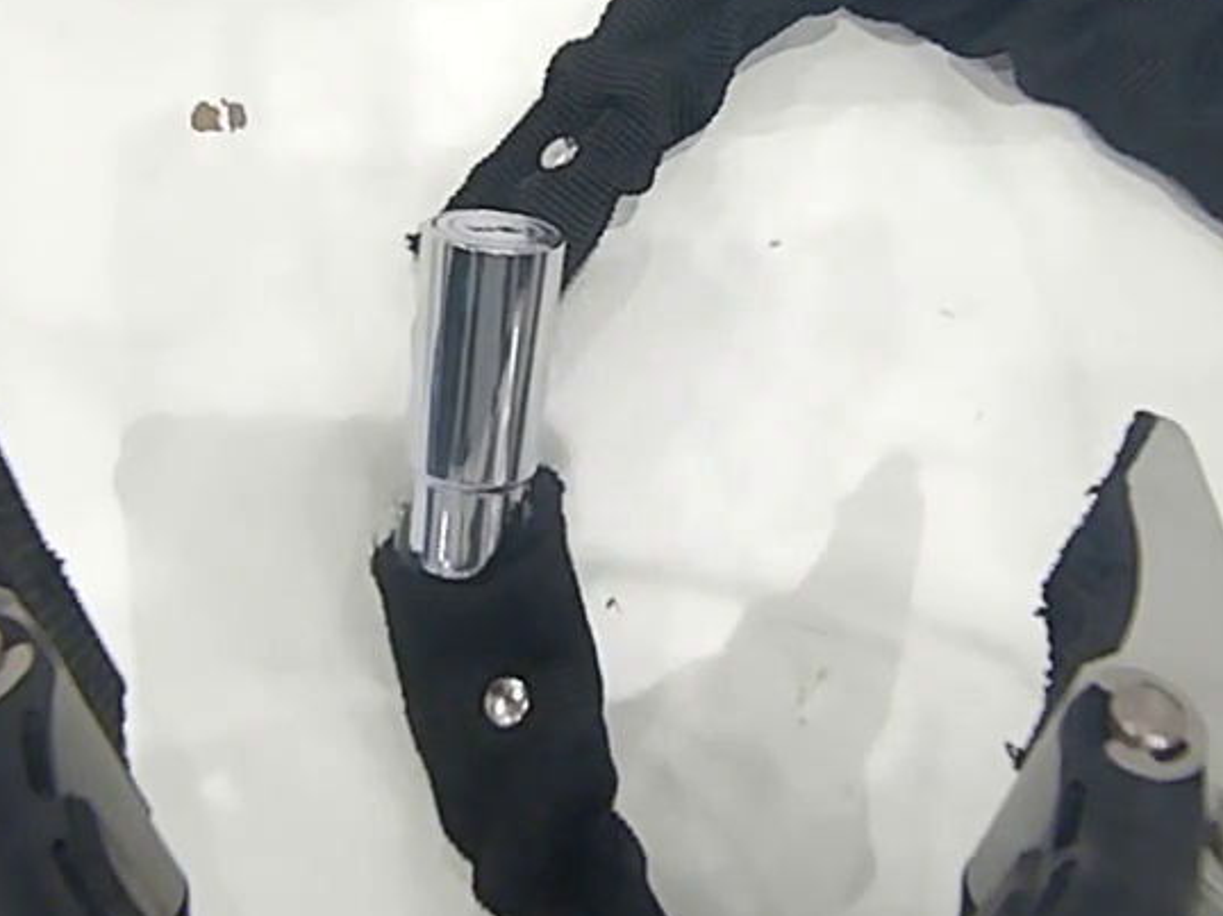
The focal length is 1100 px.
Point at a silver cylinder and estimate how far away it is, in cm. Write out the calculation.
Pixel: (492, 276)
Edge pixels: (472, 573), (493, 212)
Size in pixels = sqrt((493 - 472)^2 + (573 - 212)^2) = 362 px
True size: about 4.9 cm
Distance from the camera = focal length * true size / size in pixels = 1100 * 4.9 / 362 = 14.9 cm
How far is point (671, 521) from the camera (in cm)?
17.6
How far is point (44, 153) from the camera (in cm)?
18.1
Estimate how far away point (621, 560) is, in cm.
17.4
